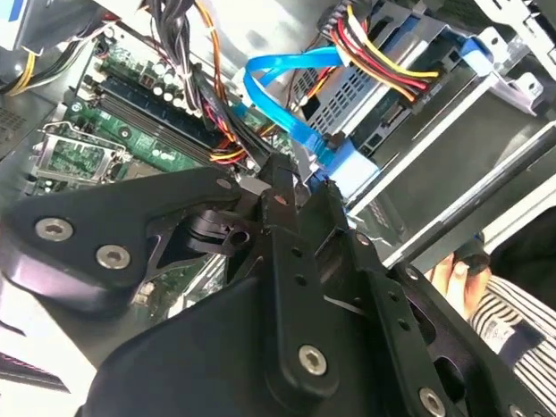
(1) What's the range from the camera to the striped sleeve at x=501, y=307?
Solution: approx. 68.1 cm
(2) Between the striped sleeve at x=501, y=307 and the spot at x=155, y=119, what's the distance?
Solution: approx. 71.1 cm
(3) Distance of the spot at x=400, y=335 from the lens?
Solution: approx. 7.8 cm
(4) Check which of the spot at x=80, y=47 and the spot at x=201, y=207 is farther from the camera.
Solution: the spot at x=80, y=47
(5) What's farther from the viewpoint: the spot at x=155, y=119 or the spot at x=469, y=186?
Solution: the spot at x=155, y=119
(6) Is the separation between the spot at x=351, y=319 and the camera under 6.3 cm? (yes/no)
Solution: no
